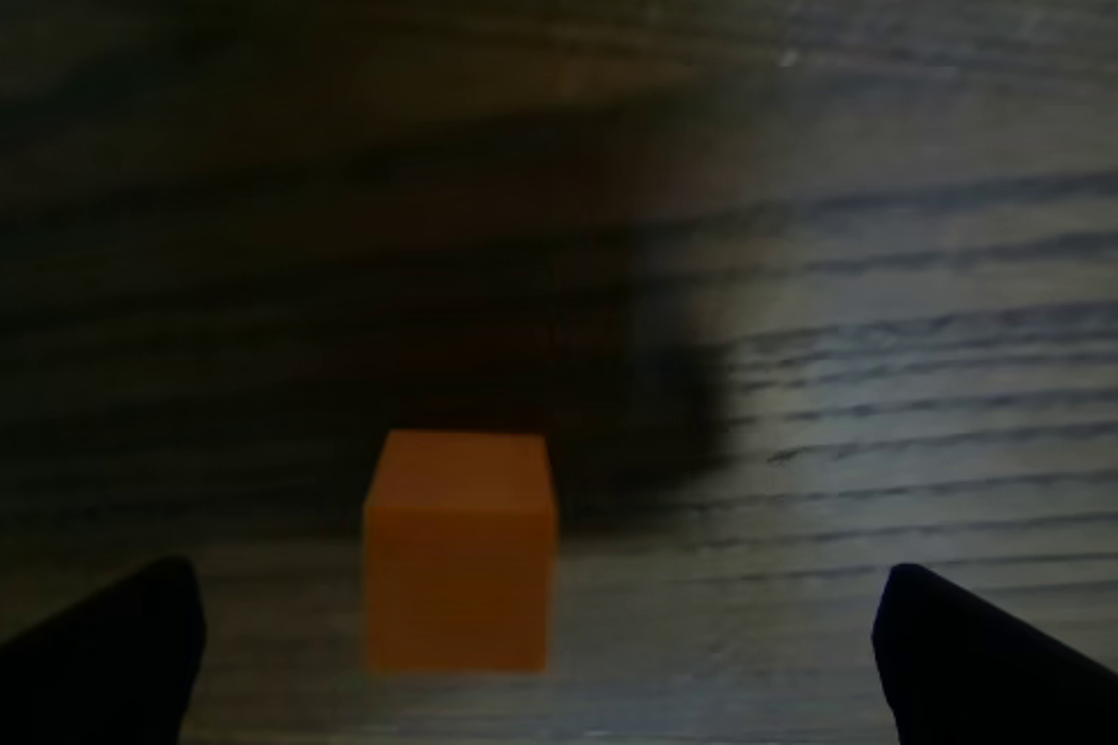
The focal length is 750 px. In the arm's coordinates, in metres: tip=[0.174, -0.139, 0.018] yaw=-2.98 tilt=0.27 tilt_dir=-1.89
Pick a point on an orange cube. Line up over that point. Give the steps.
Orange cube: pixel (461, 500)
Going straight down, the gripper lands at: (530, 609)
Error right in the image ≈ -0.009 m
Error up in the image ≈ 0.015 m
Image right, in the arm's axes = (cos(yaw), sin(yaw)) = (cos(-2.98), sin(-2.98)) = (-0.987, -0.161)
Image up, in the arm's axes = (-sin(yaw), cos(yaw)) = (0.161, -0.987)
Move = error right × image right + error up × image up = -0.009 × (-0.987, -0.161) + 0.015 × (0.161, -0.987) = (0.011, -0.013) m
Target = tip + move = (0.174, -0.139) + (0.011, -0.013) = (0.185, -0.152) m
Length of the move = √(0.011² + (-0.013)²) = 0.017 m
Lined up to begin with (within 0.02 m)? 0.017 < 0.02, so yes
